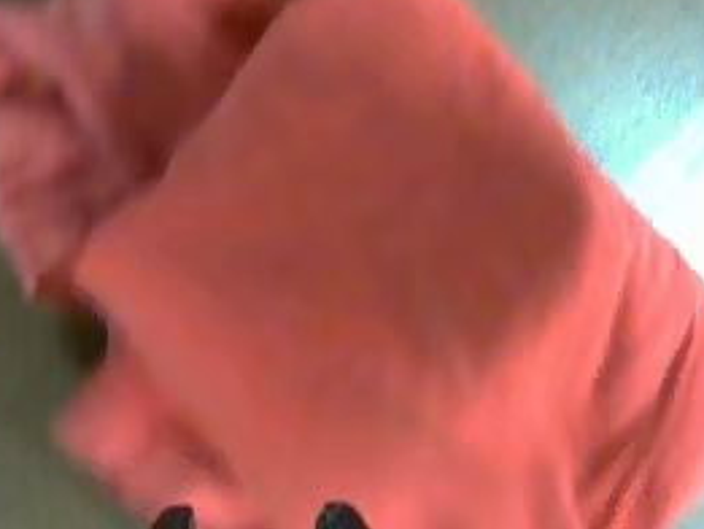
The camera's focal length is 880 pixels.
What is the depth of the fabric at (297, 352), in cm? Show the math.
Actual size ≈ 18.7 cm
Edge pixels: (121, 499), (565, 130)
Size in the image = sqrt((565 - 121)^2 + (499 - 130)^2) = 577 px
Distance = focal length * actual size / size in the image = 880 * 18.7 / 577 = 28.5 cm
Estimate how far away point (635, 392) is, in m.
0.29
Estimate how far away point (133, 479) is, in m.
0.28
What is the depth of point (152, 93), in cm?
27.9
